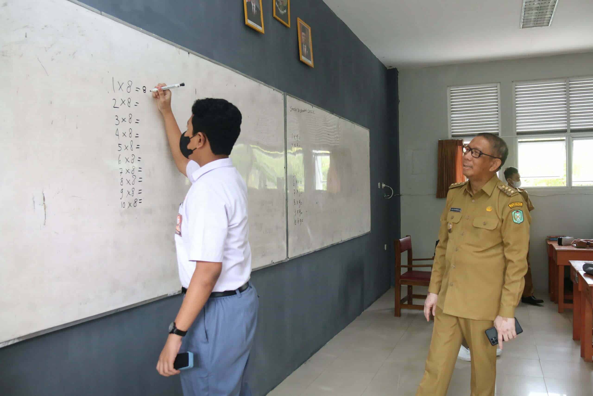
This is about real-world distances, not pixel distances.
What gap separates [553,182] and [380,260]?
2521 mm

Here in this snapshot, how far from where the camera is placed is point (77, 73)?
1531mm

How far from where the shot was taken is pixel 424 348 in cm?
382

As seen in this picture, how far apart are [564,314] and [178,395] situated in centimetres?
447

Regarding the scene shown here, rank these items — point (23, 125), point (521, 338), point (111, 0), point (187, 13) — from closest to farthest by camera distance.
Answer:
point (23, 125) → point (111, 0) → point (187, 13) → point (521, 338)

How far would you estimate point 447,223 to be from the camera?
2.51 meters

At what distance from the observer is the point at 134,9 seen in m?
1.79

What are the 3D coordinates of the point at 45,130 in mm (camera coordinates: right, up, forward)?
(-781, 210, 1422)

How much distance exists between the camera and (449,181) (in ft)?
20.5

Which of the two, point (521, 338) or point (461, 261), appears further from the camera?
point (521, 338)

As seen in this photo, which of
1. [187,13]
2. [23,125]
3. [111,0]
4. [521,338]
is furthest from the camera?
[521,338]

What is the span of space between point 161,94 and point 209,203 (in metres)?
0.68

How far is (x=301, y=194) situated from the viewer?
10.9 feet

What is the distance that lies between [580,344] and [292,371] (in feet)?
7.70

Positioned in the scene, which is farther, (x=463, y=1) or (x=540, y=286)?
(x=540, y=286)

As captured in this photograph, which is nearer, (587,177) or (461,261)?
(461,261)

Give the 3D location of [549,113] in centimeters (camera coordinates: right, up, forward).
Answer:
(335, 112, 605)

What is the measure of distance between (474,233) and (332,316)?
2.03 metres

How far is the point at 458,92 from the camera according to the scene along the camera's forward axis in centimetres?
640

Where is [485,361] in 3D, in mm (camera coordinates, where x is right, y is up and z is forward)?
(920, -792, 2225)

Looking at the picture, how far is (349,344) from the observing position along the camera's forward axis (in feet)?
12.9

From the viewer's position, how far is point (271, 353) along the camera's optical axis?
2.96 meters

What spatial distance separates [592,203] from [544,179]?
24.8 inches
